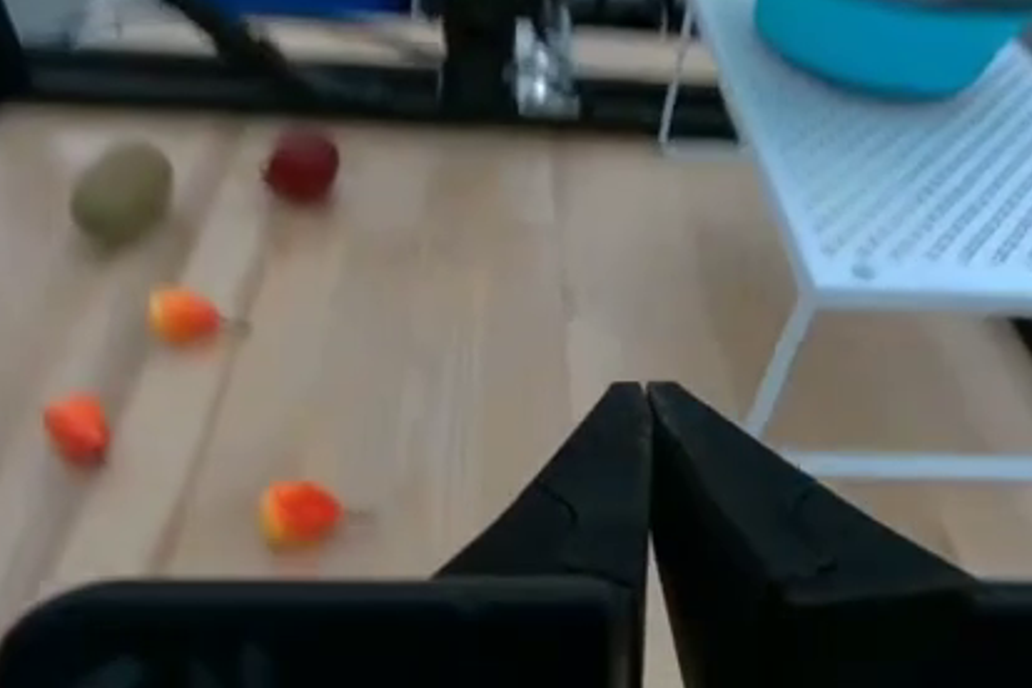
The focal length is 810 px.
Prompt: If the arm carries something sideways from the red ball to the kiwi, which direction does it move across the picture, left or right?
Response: Left

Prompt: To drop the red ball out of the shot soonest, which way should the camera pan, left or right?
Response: Right

